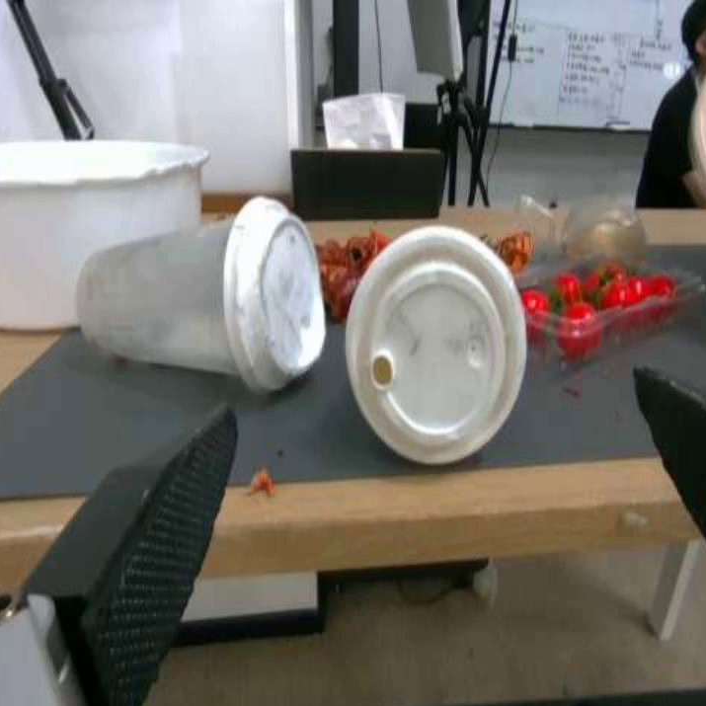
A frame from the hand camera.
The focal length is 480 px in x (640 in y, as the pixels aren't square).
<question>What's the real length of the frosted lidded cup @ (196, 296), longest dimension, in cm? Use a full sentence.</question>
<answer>Measured end to end, the frosted lidded cup @ (196, 296) is approximately 15.5 cm.</answer>
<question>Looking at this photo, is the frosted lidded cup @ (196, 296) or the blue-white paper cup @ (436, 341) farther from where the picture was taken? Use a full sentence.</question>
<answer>Between the blue-white paper cup @ (436, 341) and the frosted lidded cup @ (196, 296), the one that lies farther from the camera is the frosted lidded cup.</answer>
